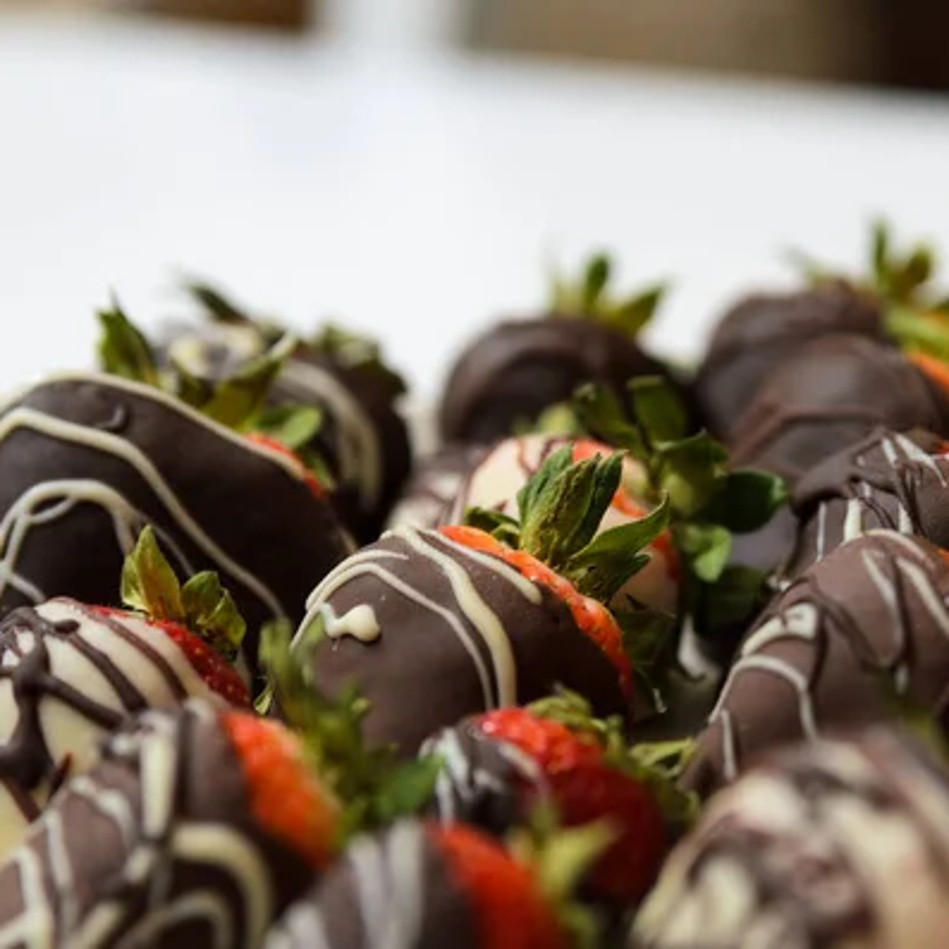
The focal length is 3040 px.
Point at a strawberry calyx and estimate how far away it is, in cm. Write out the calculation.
Pixel: (687, 486)
Edges: (596, 386), (758, 596)
Size in the image = sqrt((758 - 596)**2 + (596 - 386)**2) = 265 px
Physical size ~ 3.9 cm
Depth = focal length * physical size / size in the image = 3040 * 3.9 / 265 = 44.7 cm
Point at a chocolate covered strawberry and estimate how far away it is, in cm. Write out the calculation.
Pixel: (493, 608)
Edges: (316, 670), (646, 560)
Size in the image = sqrt((646 - 316)**2 + (670 - 560)**2) = 348 px
Physical size ~ 4.3 cm
Depth = focal length * physical size / size in the image = 3040 * 4.3 / 348 = 37.6 cm
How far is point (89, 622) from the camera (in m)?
0.38
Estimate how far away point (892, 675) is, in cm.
35.8
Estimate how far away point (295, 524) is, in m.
0.42
